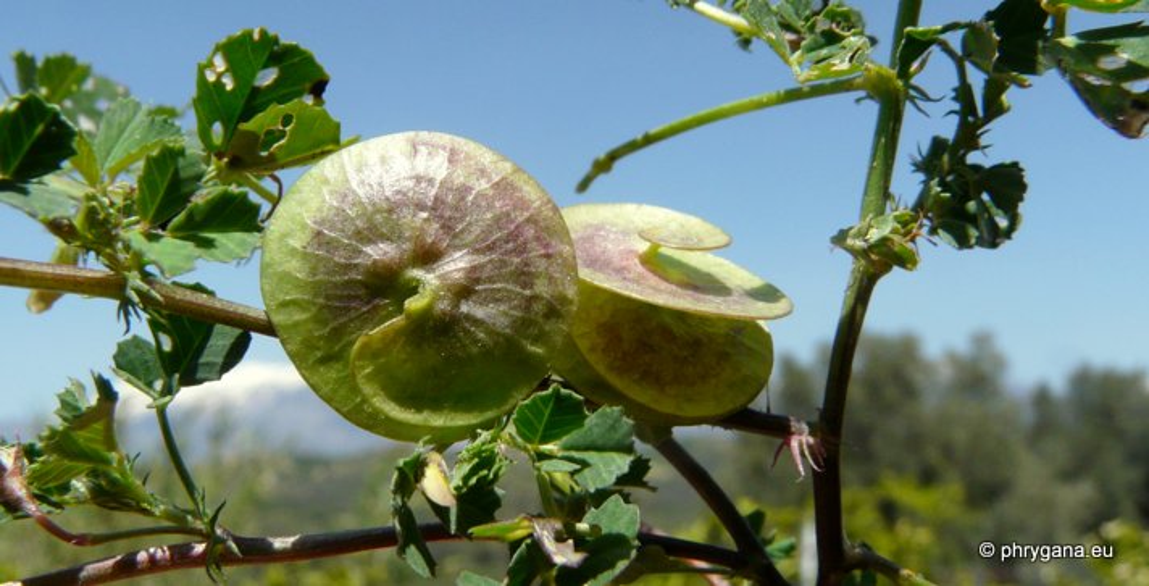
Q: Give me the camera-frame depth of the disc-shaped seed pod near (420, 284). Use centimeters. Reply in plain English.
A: In camera coordinates, the disc-shaped seed pod near (420, 284) has a depth of 7.5cm.
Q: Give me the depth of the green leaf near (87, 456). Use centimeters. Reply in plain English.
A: In camera coordinates, the green leaf near (87, 456) has a depth of 7.9cm.
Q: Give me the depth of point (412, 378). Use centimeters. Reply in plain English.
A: In camera coordinates, point (412, 378) has a depth of 7.4cm.
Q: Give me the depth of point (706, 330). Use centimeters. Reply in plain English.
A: In camera coordinates, point (706, 330) has a depth of 8.4cm.
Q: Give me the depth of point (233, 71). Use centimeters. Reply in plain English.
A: In camera coordinates, point (233, 71) has a depth of 8.1cm.
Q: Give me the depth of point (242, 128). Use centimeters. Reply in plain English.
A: In camera coordinates, point (242, 128) has a depth of 8.2cm.
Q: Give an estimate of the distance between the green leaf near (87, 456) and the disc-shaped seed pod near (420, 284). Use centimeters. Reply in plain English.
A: The vector from the green leaf near (87, 456) to the disc-shaped seed pod near (420, 284) has a length of 1.9cm.
